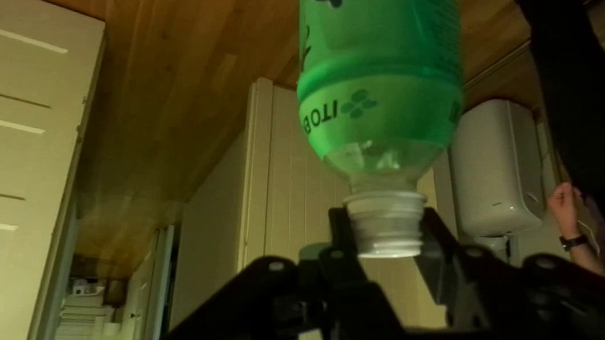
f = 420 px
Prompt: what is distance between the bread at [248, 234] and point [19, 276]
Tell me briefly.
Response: I can't find the bread in this picture.

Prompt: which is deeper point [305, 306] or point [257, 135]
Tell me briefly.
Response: Of point [305, 306] and point [257, 135], the one sitting further away is point [257, 135].

